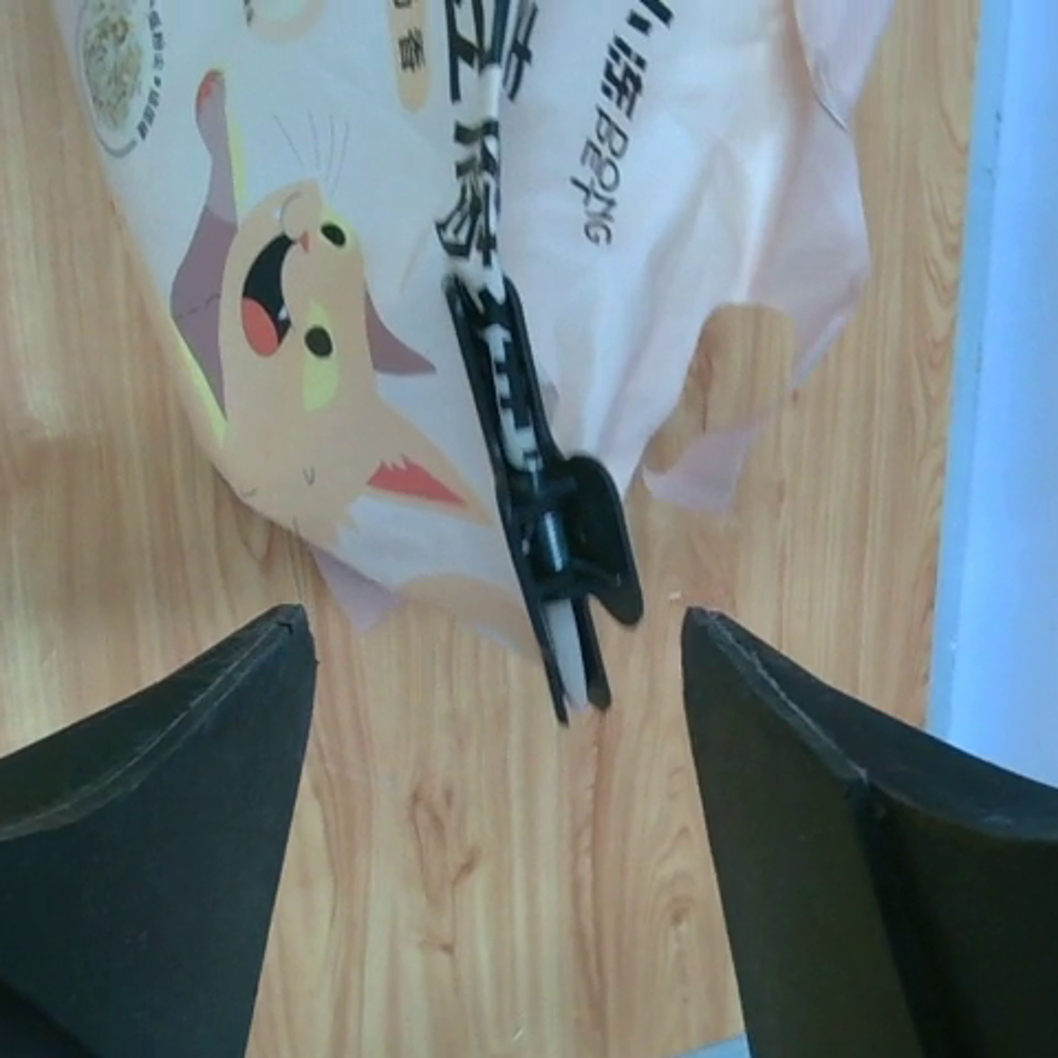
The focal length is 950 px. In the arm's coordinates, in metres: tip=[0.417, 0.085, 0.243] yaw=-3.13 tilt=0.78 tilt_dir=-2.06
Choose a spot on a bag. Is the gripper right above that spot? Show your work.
Bag: at (455, 192)
Spot straight below the gripper: (306, 514)
Offset right in the image: about 0.020 m
Offset up in the image: about 0.073 m
Image right, in the arm's axes = (cos(yaw), sin(yaw)) = (cos(-3.13), sin(-3.13)) = (-1.000, -0.012)
Image up, in the arm's axes = (-sin(yaw), cos(yaw)) = (0.012, -1.000)
Move = offset right * image right + offset up * image up = 0.020 * (-1.000, -0.012) + 0.073 * (0.012, -1.000) = (-0.019, -0.073) m
Target = tip + move = (0.417, 0.085) + (-0.019, -0.073) = (0.398, 0.012) m
Length of the move = sqrt((-0.019)^2 + (-0.073)^2) = 0.075 m
Lined up (within 0.02 m)? 0.075 >= 0.02, so no
